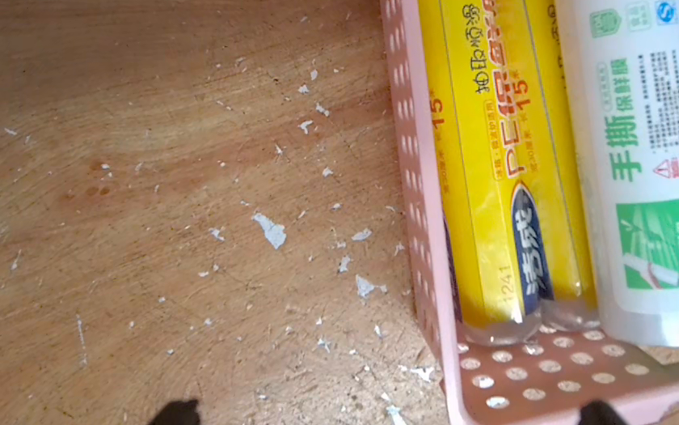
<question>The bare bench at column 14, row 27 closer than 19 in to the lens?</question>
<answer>yes</answer>
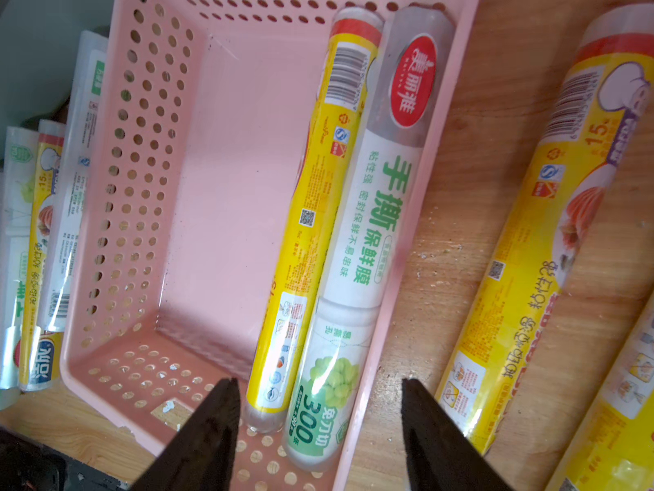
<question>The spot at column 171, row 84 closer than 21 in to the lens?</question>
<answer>yes</answer>
